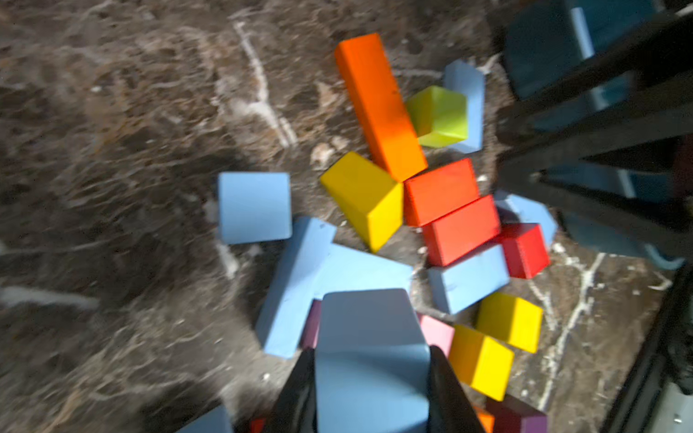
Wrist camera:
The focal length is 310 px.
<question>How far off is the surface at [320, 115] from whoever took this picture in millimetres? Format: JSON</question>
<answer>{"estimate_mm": 185}</answer>
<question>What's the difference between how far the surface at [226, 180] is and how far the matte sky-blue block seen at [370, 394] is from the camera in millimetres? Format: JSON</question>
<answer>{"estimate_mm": 55}</answer>
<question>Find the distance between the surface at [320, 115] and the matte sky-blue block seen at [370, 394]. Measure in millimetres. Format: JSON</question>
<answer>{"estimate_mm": 146}</answer>
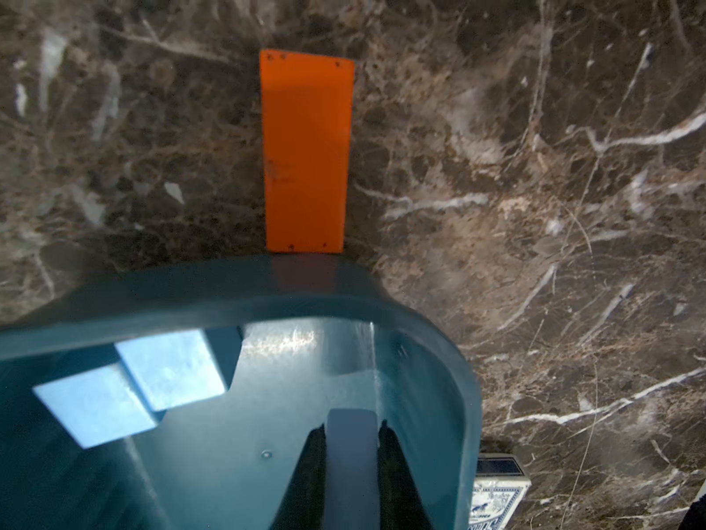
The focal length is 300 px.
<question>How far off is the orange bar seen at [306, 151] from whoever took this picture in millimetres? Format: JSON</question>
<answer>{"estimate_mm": 104}</answer>
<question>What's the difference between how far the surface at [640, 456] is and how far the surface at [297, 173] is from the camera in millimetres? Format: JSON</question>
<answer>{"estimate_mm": 126}</answer>
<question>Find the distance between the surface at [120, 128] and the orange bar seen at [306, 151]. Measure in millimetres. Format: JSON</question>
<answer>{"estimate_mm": 66}</answer>
